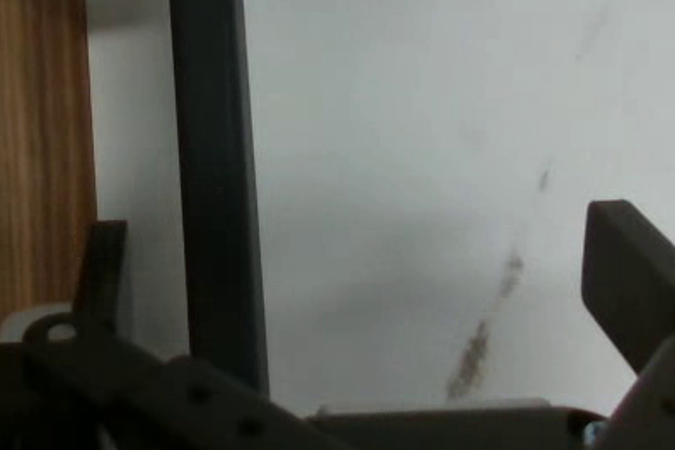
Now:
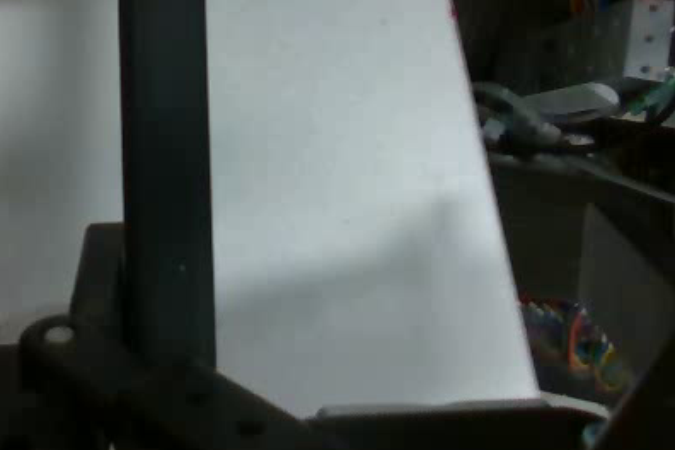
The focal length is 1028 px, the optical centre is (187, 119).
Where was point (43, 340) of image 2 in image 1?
on the gripper
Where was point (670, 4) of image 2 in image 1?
out of view
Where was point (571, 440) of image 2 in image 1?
on the gripper
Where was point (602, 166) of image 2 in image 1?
out of view
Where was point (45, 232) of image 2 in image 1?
out of view
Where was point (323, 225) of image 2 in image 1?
out of view
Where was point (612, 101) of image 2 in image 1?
out of view
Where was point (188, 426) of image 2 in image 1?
on the gripper
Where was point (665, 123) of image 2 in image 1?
out of view
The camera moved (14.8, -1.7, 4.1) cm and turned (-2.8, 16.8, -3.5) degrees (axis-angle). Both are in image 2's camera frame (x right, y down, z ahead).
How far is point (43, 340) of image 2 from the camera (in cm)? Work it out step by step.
Same point in image 1: it moves with the camera, so can't triangulate
Depth by eye ≈ 13.2 cm
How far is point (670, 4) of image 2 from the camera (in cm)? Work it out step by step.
Same point in image 1: out of view, so can't triangulate
Depth by eye ≈ 50.2 cm
